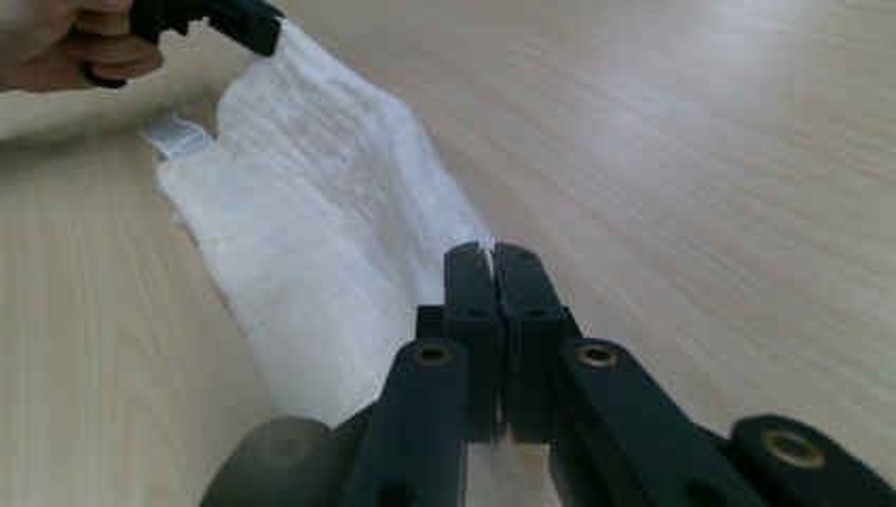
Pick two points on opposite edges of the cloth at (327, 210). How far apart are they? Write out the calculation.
Actual size ≈ 12.3 cm
Edge pixels: (236, 318), (411, 114)
Size in the image = √((411 - 236)² + (318 - 114)²) = 269 px
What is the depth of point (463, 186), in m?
0.254
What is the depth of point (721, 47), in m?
0.313
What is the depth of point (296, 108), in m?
0.253
